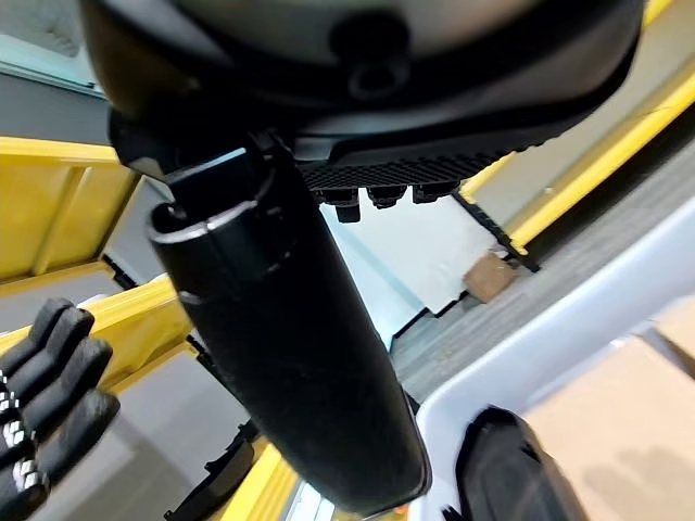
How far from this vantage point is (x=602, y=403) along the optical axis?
35.5 centimetres

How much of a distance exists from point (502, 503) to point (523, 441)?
75 mm

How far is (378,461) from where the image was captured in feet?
0.261

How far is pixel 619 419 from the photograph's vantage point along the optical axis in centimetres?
32.8

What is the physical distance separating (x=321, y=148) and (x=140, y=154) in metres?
0.031

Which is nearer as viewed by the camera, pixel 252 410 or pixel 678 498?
pixel 252 410

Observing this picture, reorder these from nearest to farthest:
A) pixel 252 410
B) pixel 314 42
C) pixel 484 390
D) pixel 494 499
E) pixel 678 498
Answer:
pixel 314 42
pixel 252 410
pixel 678 498
pixel 494 499
pixel 484 390

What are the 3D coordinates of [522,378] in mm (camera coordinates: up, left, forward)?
(-146, -246, 457)

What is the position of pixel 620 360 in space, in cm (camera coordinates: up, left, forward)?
(-10.1, -31.7, 37.6)

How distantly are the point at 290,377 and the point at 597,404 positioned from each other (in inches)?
16.99

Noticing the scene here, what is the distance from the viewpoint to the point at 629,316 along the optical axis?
40.7 cm

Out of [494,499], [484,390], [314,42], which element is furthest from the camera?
[484,390]

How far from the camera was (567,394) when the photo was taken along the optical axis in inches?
15.65

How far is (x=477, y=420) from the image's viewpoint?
18.02 inches

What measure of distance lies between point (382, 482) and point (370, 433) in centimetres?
1.8

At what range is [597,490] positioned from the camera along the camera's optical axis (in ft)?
0.974

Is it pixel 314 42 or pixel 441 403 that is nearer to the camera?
pixel 314 42

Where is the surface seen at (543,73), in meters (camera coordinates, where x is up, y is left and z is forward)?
(0.032, -0.031, 0.052)

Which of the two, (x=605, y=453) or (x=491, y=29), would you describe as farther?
(x=605, y=453)

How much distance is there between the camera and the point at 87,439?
0.497 feet

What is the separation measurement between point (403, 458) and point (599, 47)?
0.093 m

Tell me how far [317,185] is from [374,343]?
40mm

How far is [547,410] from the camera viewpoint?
1.325 feet
